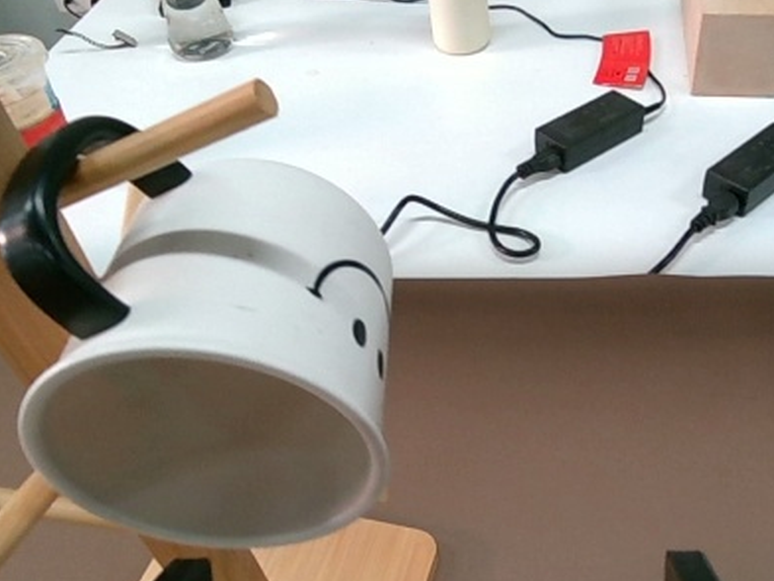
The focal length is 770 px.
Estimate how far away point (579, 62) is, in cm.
87.7
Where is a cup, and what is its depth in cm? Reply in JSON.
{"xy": [206, 408], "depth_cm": 21.3}
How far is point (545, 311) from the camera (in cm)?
58.6
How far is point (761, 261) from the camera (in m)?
0.632
